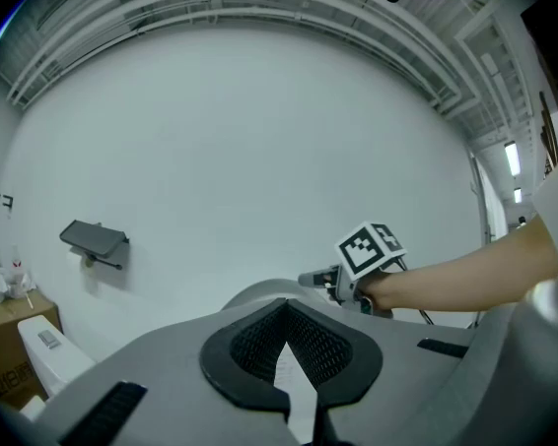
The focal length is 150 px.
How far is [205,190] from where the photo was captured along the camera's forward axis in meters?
0.409

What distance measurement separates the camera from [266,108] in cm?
47.9

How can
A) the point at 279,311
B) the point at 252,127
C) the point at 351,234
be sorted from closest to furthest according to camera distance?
the point at 279,311 < the point at 351,234 < the point at 252,127

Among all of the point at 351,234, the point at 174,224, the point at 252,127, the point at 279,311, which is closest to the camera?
the point at 279,311

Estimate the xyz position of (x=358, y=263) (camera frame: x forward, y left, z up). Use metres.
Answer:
(0.186, -0.109, -0.056)

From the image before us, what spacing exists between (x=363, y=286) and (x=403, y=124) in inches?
38.99

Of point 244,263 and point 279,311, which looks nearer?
point 279,311

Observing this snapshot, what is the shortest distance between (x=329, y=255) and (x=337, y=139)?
43.7 centimetres

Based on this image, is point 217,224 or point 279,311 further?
point 217,224

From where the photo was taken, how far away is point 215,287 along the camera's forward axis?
37.6 cm

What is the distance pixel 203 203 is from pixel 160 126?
362 mm

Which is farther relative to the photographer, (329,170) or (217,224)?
(329,170)

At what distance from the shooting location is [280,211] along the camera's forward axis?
0.441 m

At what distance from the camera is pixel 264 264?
1.349ft

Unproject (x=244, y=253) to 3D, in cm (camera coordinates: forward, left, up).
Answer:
(40.5, 9.8, -8.5)

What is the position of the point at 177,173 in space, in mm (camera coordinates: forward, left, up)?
(398, 310, 153)

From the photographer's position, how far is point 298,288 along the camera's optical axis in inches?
16.39

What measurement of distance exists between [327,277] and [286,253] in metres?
0.198

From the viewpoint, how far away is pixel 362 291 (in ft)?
0.635

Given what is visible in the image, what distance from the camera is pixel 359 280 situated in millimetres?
183

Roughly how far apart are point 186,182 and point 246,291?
0.367 meters

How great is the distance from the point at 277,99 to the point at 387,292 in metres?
0.686

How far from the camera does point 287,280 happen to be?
1.364ft
